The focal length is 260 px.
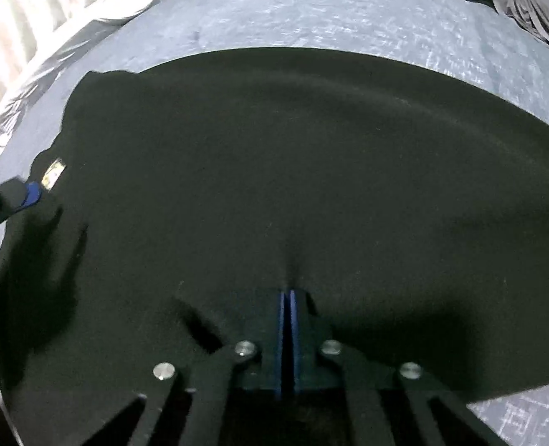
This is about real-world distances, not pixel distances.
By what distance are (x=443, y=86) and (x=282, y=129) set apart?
127mm

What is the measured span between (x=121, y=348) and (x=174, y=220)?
0.260ft

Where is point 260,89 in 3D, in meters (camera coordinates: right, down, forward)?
(-0.011, -0.095, 0.165)

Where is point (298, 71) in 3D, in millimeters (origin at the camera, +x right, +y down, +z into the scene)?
(17, -112, 166)

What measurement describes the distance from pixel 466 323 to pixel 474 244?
0.130ft

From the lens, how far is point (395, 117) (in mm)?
135

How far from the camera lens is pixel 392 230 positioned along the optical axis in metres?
0.11

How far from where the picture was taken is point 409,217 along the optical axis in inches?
4.38

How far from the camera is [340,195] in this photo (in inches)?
4.84

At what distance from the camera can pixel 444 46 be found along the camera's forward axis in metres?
0.18

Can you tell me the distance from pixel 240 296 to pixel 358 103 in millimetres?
133

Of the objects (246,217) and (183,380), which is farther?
(246,217)

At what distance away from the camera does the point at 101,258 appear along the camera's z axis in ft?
0.45

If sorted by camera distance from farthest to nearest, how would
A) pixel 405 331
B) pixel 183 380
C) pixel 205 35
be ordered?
pixel 205 35, pixel 405 331, pixel 183 380

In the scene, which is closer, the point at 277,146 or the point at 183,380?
the point at 183,380

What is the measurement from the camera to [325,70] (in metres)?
0.16

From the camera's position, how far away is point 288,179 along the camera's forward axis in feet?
0.43

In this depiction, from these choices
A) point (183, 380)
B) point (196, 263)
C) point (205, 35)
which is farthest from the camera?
point (205, 35)

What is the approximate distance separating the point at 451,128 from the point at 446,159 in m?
0.03

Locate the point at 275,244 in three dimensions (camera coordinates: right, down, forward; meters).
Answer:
(0.000, 0.010, 0.119)

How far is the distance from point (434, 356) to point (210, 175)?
14.8 centimetres

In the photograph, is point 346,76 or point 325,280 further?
point 346,76

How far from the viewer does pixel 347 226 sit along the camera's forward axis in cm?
11.6
